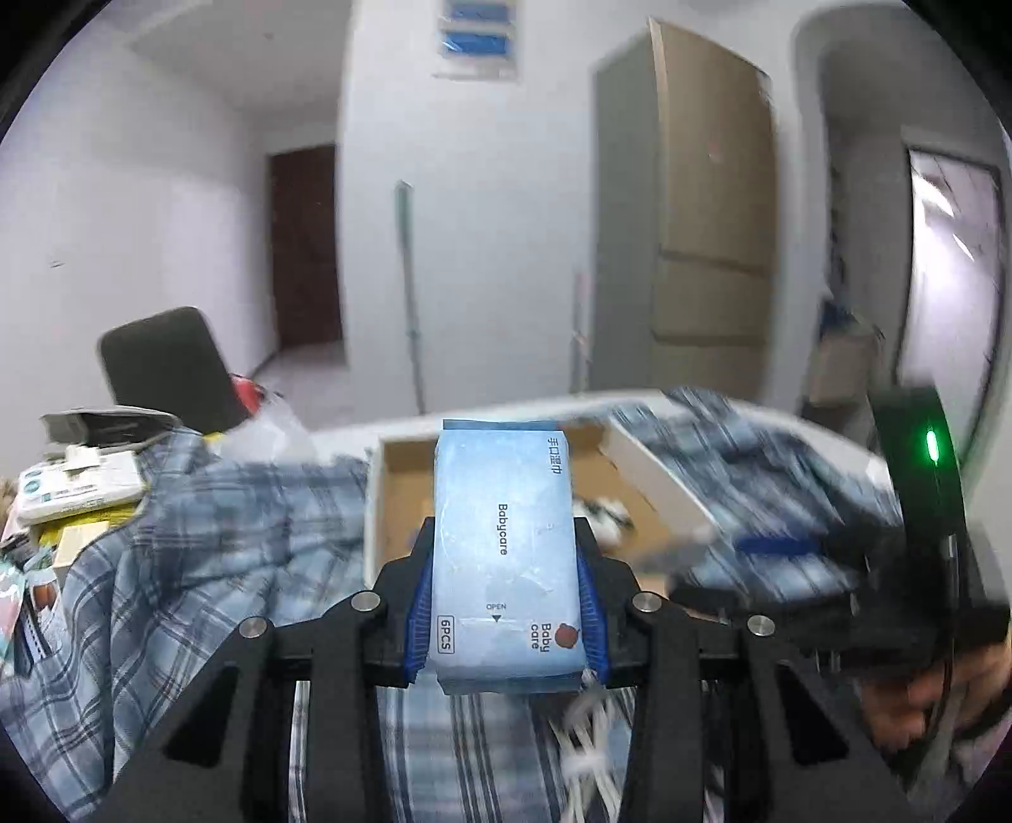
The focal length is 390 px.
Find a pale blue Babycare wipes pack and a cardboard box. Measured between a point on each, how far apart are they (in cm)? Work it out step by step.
Pale blue Babycare wipes pack: at (504, 549), depth ≈ 9.9 cm
Cardboard box: at (609, 464), depth ≈ 40.0 cm
Difference in the image plane ≈ 11.0 cm
Depth difference = 40.0 − 9.9 = 30.1 cm
Distance = √(difference in the image plane² + depth difference²) = √(11.0² + 30.1²) = 32.0 cm
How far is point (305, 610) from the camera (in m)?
0.220
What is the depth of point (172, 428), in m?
0.350
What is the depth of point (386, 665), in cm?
6.2
